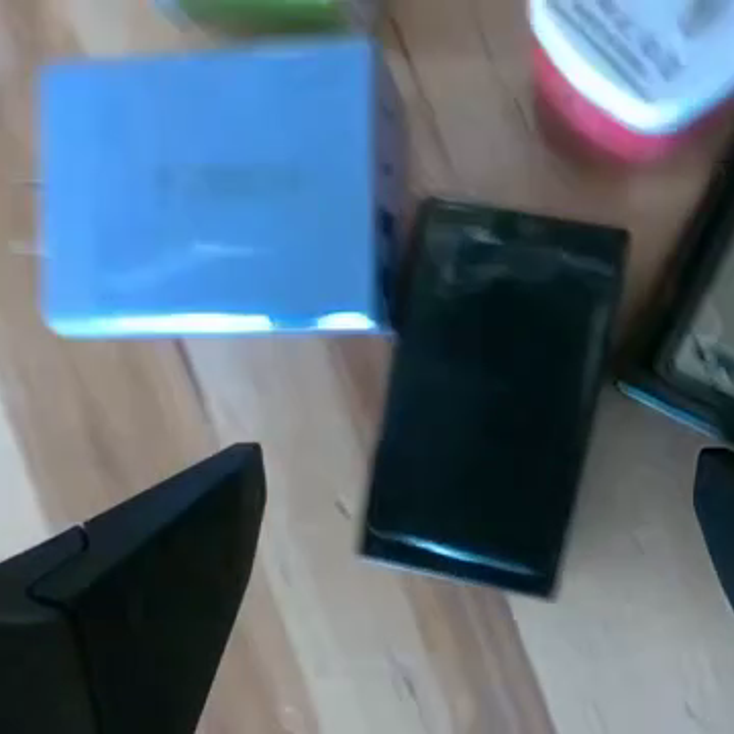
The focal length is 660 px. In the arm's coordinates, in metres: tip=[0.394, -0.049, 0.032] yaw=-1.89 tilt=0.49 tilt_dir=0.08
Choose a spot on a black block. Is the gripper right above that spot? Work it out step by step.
Black block: at (494, 392)
Where the gripper would land: (481, 487)
Gap right in the picture ~ 0.003 m
Gap up in the picture ~ 0.016 m
Picture right, in the arm's axes = (cos(yaw), sin(yaw)) = (cos(-1.89), sin(-1.89)) = (-0.314, -0.949)
Picture up, in the arm's axes = (-sin(yaw), cos(yaw)) = (0.949, -0.314)
Move = gap right * picture right + gap up * picture up = 0.003 * (-0.314, -0.949) + 0.016 * (0.949, -0.314) = (0.014, -0.008) m
Goal = tip + move = (0.394, -0.049) + (0.014, -0.008) = (0.408, -0.057) m
Length of the move = sqrt(0.014**2 + (-0.008)**2) = 0.016 m
Lined up (within 0.02 m)? 0.016 < 0.02, so yes
